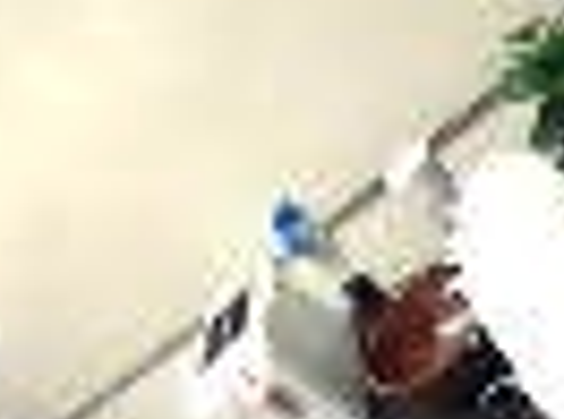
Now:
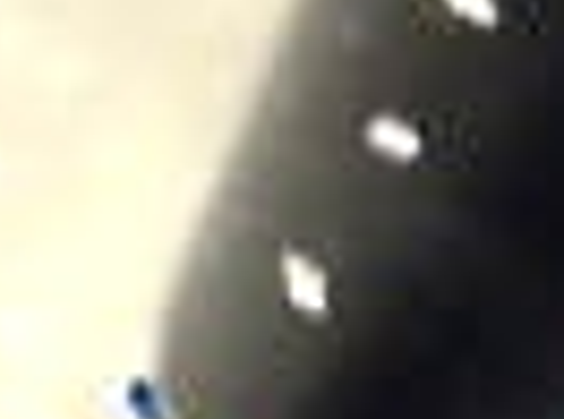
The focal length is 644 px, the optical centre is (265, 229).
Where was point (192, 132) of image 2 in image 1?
out of view
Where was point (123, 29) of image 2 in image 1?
out of view
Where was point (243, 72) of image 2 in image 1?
out of view
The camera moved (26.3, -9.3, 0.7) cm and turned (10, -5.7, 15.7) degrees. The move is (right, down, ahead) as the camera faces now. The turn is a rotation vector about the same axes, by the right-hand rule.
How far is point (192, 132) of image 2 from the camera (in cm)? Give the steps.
Same point in image 1: out of view, so can't triangulate
Depth by eye ≈ 76.4 cm
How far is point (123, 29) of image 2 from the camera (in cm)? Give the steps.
Same point in image 1: out of view, so can't triangulate
Depth by eye ≈ 71.2 cm
